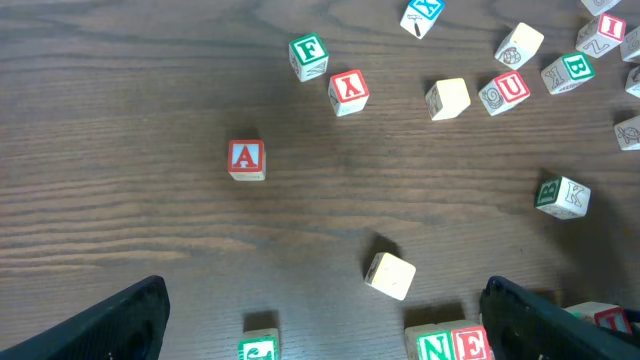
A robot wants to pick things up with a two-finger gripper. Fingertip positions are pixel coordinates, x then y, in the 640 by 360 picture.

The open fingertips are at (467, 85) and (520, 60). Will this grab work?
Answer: No

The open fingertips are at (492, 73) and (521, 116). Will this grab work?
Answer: Yes

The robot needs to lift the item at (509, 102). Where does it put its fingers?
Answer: [[478, 79], [504, 123]]

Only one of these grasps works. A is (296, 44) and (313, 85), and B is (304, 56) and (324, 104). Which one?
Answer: A

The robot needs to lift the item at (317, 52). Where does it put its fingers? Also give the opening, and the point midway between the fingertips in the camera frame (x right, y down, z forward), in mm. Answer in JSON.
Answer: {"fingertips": [[285, 73], [330, 55]], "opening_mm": 52, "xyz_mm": [-15, -121, 338]}

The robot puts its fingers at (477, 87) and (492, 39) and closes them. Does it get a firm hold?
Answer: No

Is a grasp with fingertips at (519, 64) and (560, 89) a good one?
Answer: No

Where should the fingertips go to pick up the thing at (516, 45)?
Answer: [[491, 38], [532, 64]]

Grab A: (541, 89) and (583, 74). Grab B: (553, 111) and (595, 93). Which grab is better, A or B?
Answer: A

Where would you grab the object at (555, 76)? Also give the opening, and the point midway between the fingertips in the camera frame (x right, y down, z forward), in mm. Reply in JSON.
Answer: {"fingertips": [[558, 49], [558, 108]], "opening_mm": 76, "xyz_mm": [266, -115, 361]}

